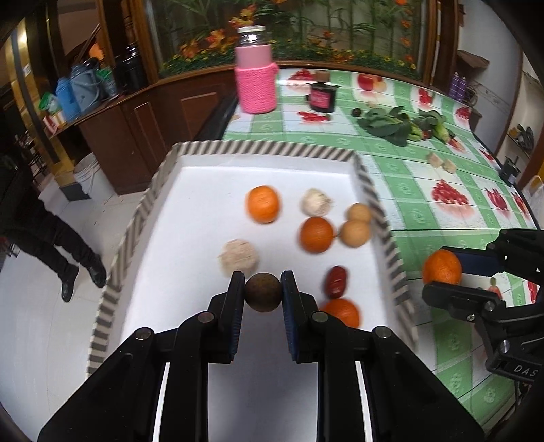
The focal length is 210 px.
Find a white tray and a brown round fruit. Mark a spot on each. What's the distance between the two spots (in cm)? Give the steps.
White tray: at (263, 396), depth ≈ 11.0 cm
Brown round fruit: at (263, 287), depth ≈ 10.7 cm
Difference across the image ≈ 8.7 cm
Depth difference = 11.0 - 10.7 = 0.3 cm
Distance = √(difference across the image² + depth difference²) = √(8.7² + 0.3²) = 8.7 cm
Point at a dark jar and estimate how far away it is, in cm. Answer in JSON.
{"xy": [322, 94], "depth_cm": 35.2}
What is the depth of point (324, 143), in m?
0.30
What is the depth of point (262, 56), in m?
0.29
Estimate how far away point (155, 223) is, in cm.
19.4
